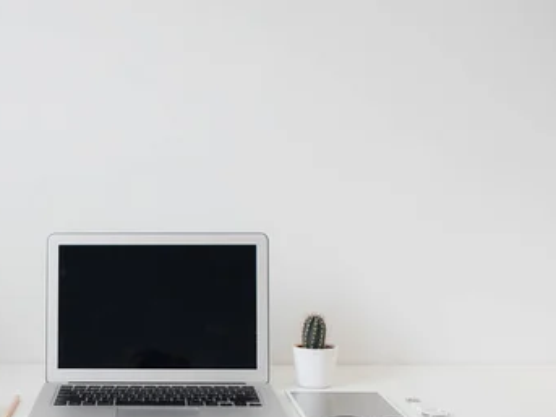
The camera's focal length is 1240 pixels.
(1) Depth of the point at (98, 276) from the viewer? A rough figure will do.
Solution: Maybe 178 cm.
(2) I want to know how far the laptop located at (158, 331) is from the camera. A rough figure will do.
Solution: Approximately 177 cm.
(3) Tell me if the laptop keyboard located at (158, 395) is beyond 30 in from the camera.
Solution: Yes
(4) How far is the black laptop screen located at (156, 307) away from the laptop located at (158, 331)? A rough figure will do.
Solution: It comes to 3 cm.
